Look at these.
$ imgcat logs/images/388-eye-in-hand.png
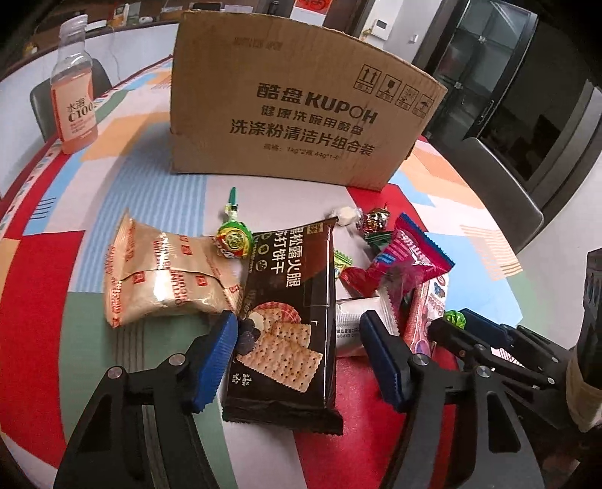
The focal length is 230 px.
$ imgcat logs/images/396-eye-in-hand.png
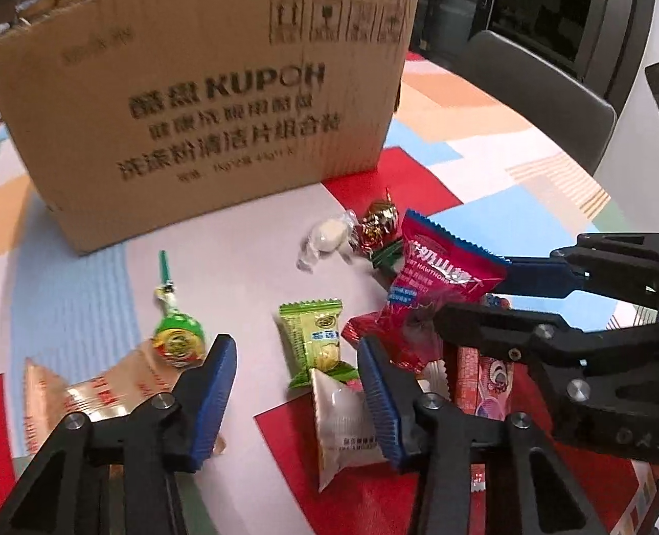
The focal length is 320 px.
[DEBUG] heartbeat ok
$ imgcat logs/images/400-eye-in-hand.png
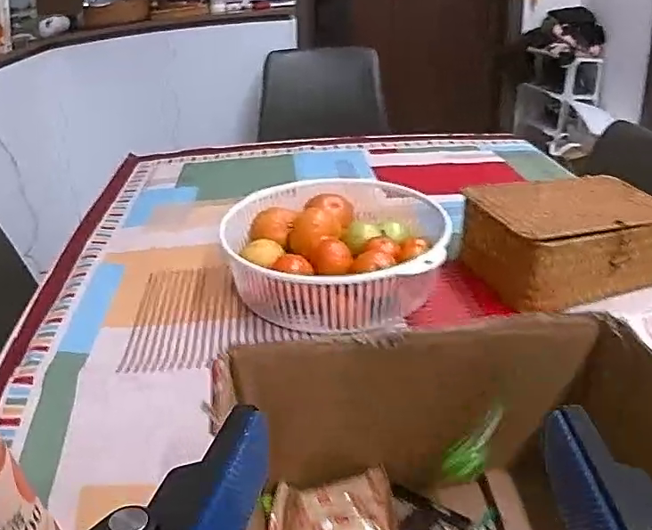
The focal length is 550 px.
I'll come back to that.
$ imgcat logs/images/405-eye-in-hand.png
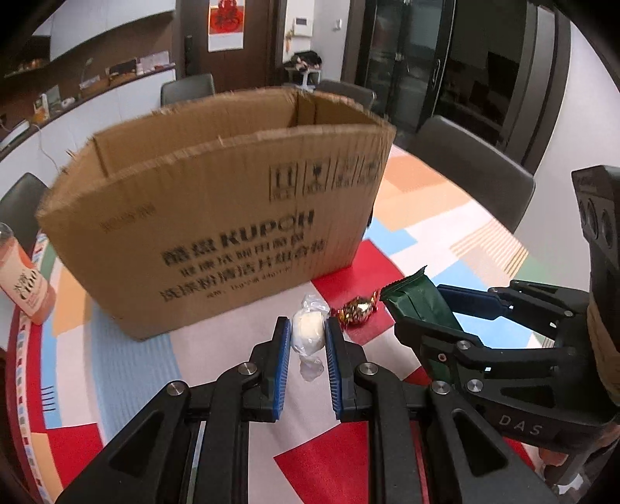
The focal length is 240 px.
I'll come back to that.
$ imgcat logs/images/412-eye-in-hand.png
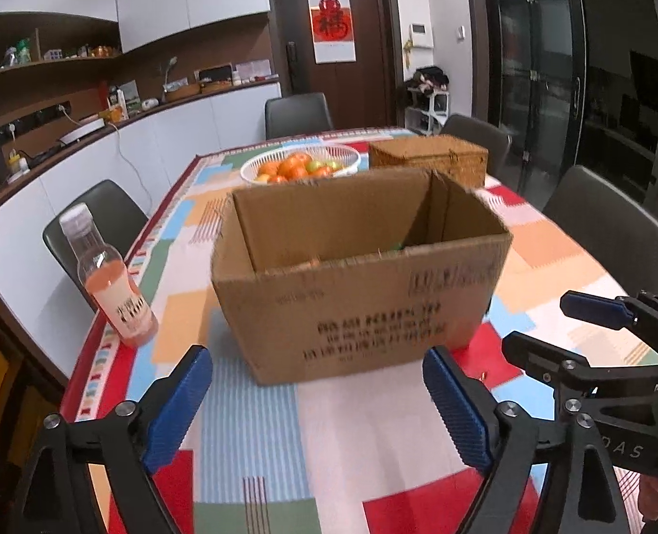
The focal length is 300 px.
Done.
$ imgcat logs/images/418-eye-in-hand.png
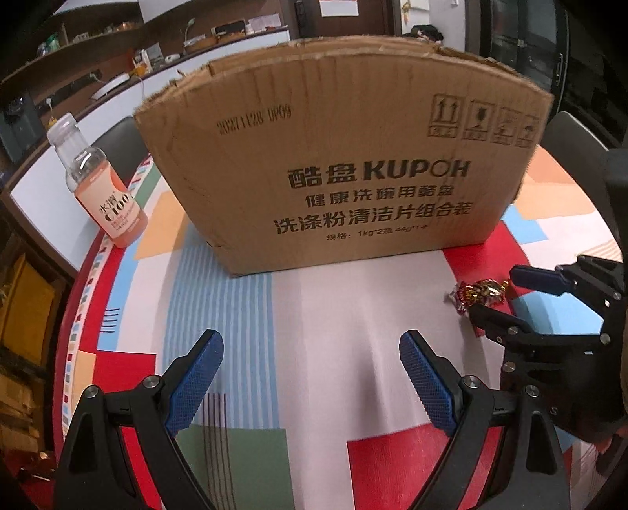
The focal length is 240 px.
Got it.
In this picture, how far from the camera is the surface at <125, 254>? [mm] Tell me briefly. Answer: Estimated at 243 millimeters.
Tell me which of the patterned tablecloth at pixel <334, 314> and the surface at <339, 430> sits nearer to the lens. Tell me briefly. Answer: That would be the surface at <339, 430>.
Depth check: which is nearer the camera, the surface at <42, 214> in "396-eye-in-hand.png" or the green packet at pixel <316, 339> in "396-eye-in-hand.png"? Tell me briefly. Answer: The green packet at pixel <316, 339> in "396-eye-in-hand.png", it seems.
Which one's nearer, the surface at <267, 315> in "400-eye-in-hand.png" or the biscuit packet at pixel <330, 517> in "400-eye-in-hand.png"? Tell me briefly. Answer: The biscuit packet at pixel <330, 517> in "400-eye-in-hand.png" is nearer.
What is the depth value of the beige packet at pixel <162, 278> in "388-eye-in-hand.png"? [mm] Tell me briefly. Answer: Depth: 95 millimeters.
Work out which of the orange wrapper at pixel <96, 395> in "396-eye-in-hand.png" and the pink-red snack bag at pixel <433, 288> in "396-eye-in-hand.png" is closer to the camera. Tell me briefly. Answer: The orange wrapper is closest.
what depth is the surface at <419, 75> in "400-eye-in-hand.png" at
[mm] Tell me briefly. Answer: 2377 millimeters from the camera.
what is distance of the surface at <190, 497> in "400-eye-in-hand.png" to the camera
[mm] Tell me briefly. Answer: I'd estimate 89 millimeters.
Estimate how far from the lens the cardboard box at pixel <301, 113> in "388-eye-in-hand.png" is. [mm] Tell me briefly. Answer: Depth: 160 millimeters.
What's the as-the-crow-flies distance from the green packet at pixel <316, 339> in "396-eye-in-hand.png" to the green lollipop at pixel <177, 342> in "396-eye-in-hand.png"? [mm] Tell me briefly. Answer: Around 61 millimeters, point to point.
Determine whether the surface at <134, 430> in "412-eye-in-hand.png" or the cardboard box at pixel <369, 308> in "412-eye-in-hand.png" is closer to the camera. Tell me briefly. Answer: The nearer one is the surface at <134, 430> in "412-eye-in-hand.png".
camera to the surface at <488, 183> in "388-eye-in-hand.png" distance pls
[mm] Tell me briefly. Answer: Roughly 466 millimeters from the viewpoint.
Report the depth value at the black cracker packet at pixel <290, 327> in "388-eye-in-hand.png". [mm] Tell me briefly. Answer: The depth is 104 millimeters.
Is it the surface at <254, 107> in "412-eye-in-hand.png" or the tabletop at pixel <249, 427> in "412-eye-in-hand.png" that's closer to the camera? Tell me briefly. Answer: It's the tabletop at pixel <249, 427> in "412-eye-in-hand.png".
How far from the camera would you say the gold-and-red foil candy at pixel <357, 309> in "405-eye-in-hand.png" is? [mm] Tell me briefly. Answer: That's 201 millimeters.
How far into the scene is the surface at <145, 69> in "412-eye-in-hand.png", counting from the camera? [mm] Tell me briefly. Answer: Somewhere near 1504 millimeters.
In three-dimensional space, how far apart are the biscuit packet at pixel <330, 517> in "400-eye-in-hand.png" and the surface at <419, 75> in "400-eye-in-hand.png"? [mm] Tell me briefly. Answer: The distance is about 2351 millimeters.
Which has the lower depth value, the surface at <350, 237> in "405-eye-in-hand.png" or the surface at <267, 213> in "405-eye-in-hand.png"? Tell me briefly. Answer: It's the surface at <267, 213> in "405-eye-in-hand.png".
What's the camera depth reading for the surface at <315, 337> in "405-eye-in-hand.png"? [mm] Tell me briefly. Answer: It's roughly 115 millimeters from the lens.
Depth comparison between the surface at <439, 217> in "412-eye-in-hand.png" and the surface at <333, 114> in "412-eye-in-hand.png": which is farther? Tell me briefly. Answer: The surface at <333, 114> in "412-eye-in-hand.png", by depth.
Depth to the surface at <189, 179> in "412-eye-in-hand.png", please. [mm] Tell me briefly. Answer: Its depth is about 833 millimeters.
